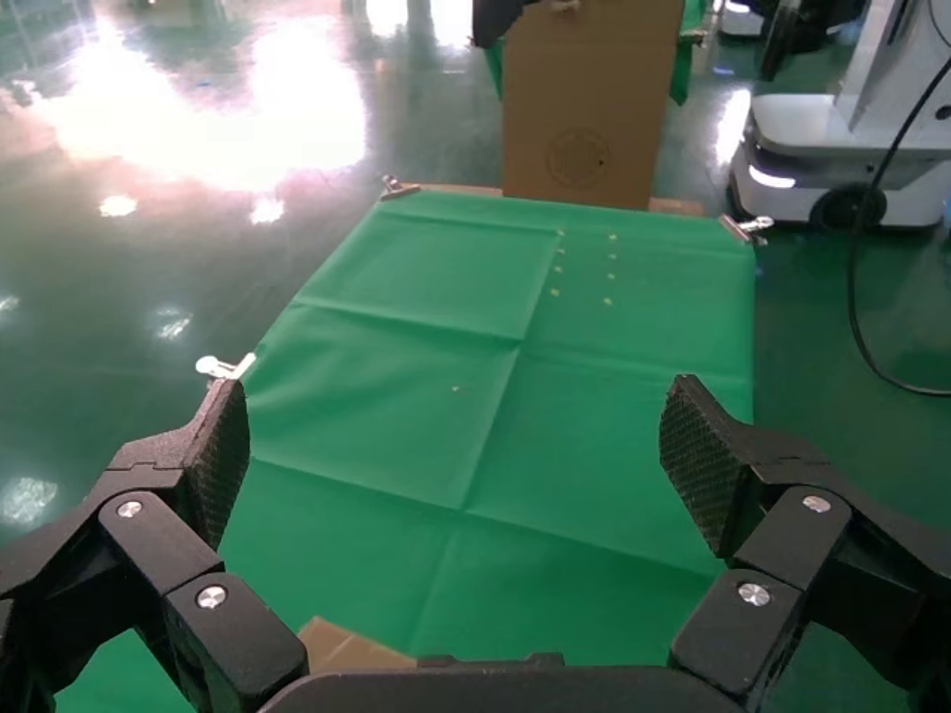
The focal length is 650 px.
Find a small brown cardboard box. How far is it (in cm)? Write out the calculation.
Location: (592, 52)
Edge pixels: (504, 89), (664, 105)
Apparent size = sqrt((664 - 504)^2 + (105 - 89)^2) = 161 px
Real size ≈ 38.2 cm
Depth = focal length * real size / apparent size = 650 * 38.2 / 161 = 154.2 cm
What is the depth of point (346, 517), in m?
0.625
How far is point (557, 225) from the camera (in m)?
1.014
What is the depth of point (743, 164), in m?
2.098
